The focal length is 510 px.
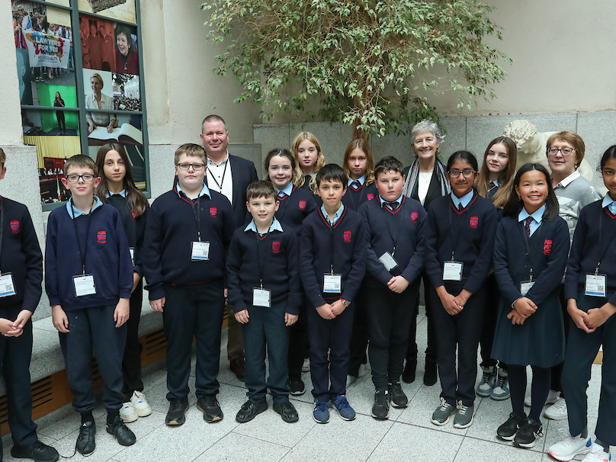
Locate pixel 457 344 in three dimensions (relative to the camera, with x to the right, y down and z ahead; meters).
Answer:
(0.98, 0.74, 3.26)

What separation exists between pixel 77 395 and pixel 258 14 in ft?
13.7

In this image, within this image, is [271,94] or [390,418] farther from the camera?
[271,94]

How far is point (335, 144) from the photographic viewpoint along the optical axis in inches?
247

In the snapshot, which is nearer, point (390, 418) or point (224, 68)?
point (390, 418)

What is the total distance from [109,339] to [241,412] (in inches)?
36.8

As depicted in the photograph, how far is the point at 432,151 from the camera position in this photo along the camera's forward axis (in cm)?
355

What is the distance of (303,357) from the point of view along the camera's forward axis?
144 inches

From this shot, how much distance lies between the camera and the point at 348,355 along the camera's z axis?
10.7ft

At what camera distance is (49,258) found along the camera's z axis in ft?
9.44

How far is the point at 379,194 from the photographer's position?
3.32 m

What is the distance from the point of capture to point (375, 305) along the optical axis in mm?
3233

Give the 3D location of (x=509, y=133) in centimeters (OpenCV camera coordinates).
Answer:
(164, -80, 407)

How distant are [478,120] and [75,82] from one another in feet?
13.9

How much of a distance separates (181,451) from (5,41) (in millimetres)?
3163

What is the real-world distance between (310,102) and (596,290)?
4.71 m

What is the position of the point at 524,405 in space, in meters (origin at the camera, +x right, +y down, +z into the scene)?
(1.43, 1.15, 3.29)

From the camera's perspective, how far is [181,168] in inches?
122

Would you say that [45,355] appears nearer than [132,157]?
Yes

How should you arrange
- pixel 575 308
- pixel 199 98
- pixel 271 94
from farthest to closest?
pixel 199 98
pixel 271 94
pixel 575 308

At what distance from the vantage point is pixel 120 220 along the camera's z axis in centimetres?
302

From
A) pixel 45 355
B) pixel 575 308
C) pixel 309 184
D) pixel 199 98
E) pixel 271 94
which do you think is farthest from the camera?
pixel 199 98

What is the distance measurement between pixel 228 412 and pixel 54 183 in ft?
9.65
